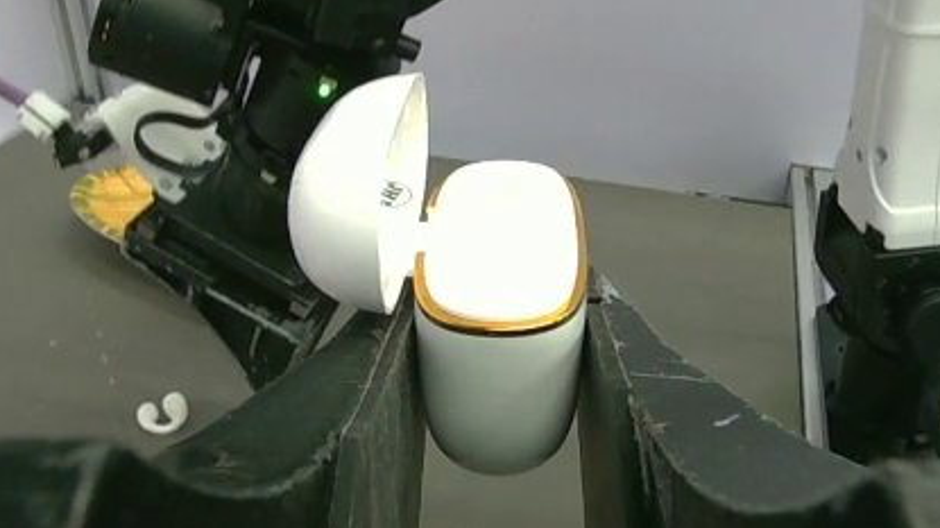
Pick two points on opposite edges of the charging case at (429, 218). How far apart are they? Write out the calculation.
Physical size ≈ 5.2 cm
Edges: (340, 101), (574, 407)
Apparent size = √((574 − 340)² + (407 − 101)²) = 385 px
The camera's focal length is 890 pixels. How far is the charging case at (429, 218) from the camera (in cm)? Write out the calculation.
Distance = focal length × physical size ÷ apparent size = 890 × 5.2 ÷ 385 = 12.0 cm
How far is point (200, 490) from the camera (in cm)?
4.2
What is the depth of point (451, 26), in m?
0.816
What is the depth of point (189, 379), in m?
0.551
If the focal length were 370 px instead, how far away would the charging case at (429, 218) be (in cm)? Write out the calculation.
Distance = focal length × physical size ÷ apparent size = 370 × 5.2 ÷ 385 = 5.0 cm
